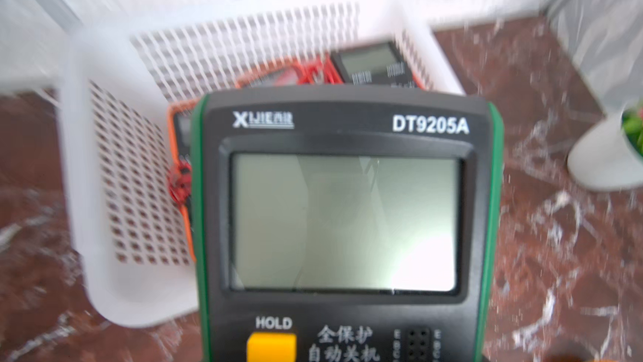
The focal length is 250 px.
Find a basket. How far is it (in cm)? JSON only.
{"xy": [139, 64], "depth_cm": 25.9}
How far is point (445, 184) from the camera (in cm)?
6.6
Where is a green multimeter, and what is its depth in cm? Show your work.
Position in the image: (346, 182)
Edges: (196, 261), (493, 261)
Span in pixels = 493 − 196 = 297 px
Actual span ≈ 7.9 cm
Depth = focal length × actual span / span in pixels = 250 × 7.9 / 297 = 6.6 cm
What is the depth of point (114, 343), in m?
0.251
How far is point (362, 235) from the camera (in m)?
0.067
